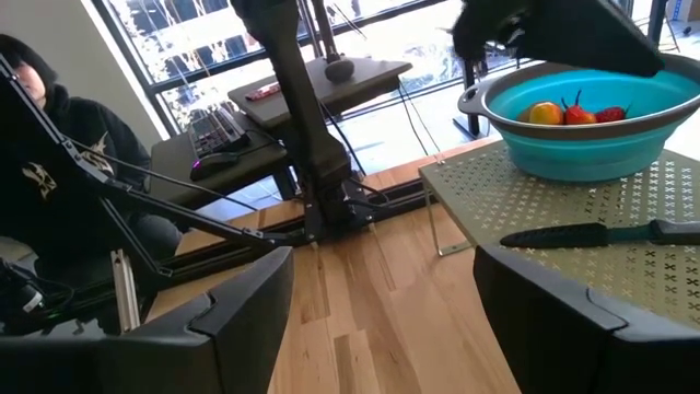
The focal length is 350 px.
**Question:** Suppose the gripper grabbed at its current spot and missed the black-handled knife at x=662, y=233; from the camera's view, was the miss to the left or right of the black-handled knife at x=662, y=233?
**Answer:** left

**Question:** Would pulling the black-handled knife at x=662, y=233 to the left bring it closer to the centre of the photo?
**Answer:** yes

